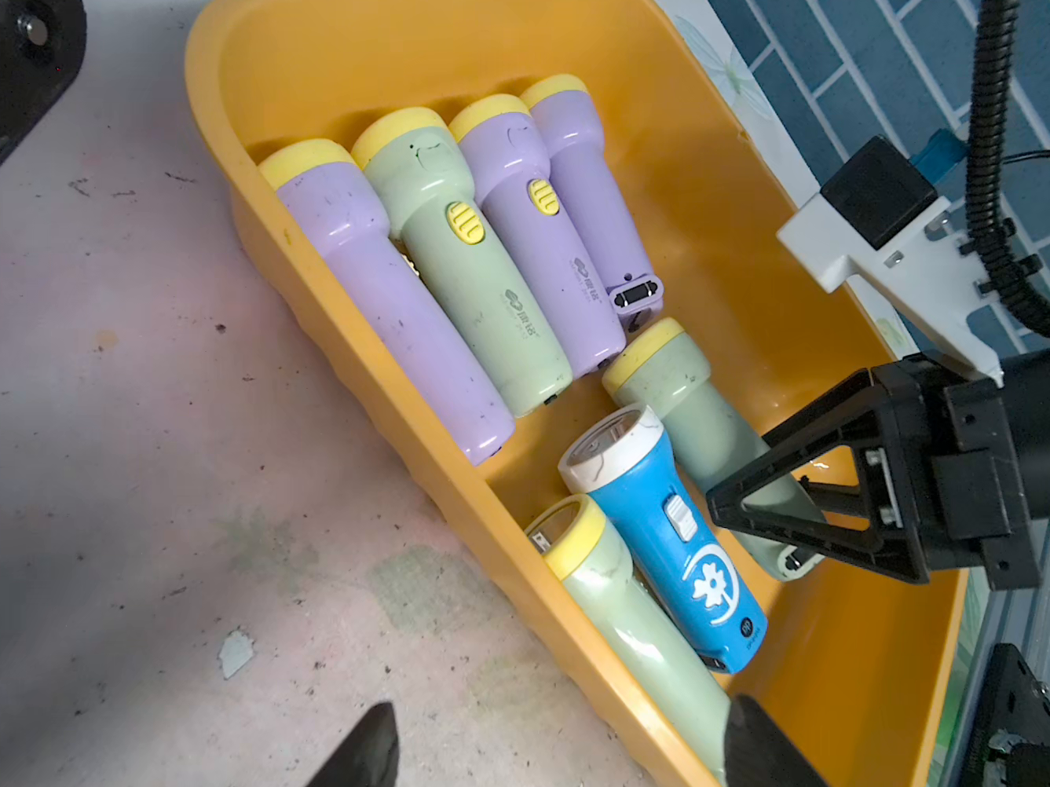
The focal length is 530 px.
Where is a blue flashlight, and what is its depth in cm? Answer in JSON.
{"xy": [617, 462], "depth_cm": 21.0}
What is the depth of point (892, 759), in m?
0.21
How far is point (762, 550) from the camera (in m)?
0.24
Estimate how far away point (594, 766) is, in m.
0.22
